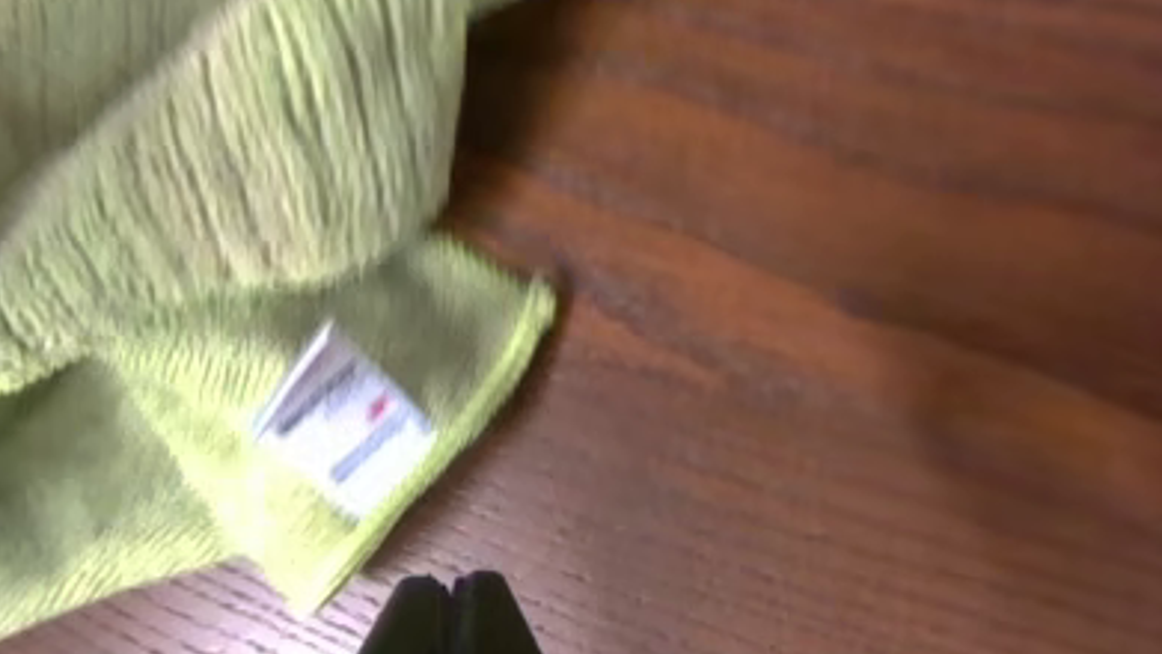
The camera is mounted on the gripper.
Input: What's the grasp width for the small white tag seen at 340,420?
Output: 2.8 centimeters
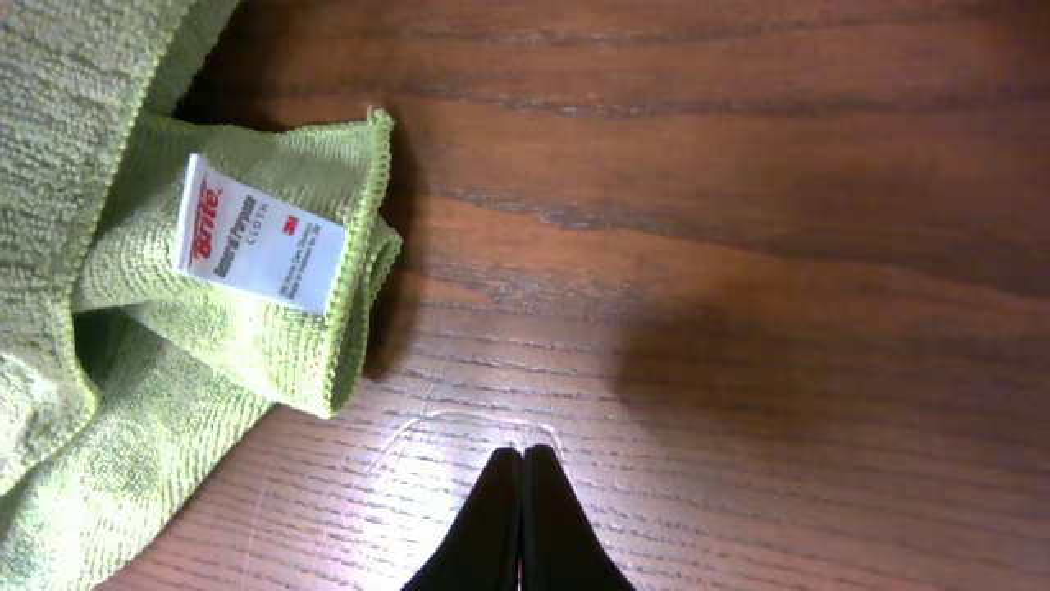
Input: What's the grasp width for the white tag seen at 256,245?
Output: 2.0 centimeters
